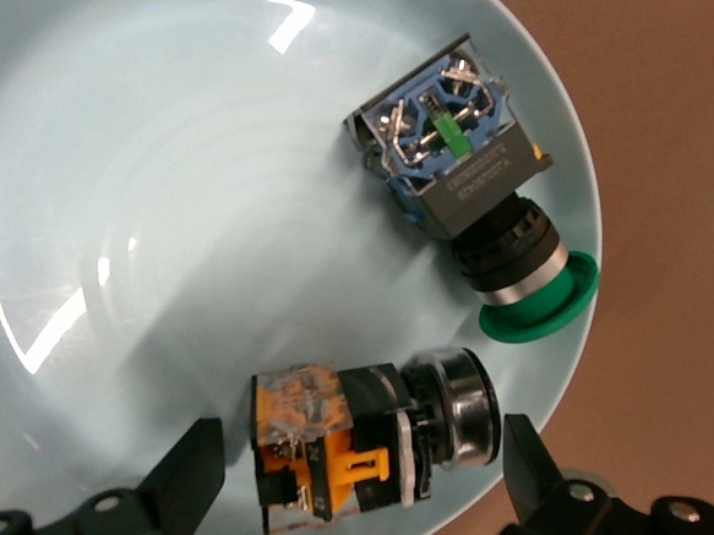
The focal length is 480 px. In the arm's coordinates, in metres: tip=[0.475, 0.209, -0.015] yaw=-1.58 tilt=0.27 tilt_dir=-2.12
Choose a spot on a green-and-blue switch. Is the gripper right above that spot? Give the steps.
Green-and-blue switch: at (459, 149)
Where the gripper would land: (365, 425)
Offset right in the image ≈ 0.021 m
Offset up in the image ≈ 0.093 m
Image right, in the arm's axes = (cos(yaw), sin(yaw)) = (cos(-1.58), sin(-1.58)) = (-0.009, -1.000)
Image up, in the arm's axes = (-sin(yaw), cos(yaw)) = (1.000, -0.009)
Move = offset right * image right + offset up * image up = 0.021 * (-0.009, -1.000) + 0.093 * (1.000, -0.009) = (0.093, -0.022) m
Target = tip + move = (0.475, 0.209) + (0.093, -0.022) = (0.568, 0.187) m
Length of the move = sqrt(0.093^2 + (-0.022)^2) = 0.096 m
Lined up (within 0.02 m)? 0.096 >= 0.02, so no
